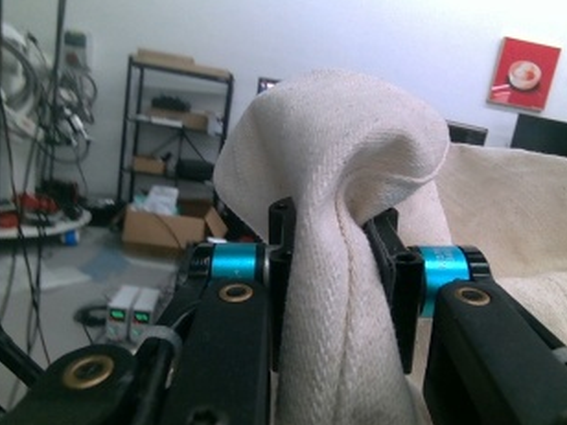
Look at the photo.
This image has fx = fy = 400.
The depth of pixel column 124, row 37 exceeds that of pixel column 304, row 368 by 9.0 feet.
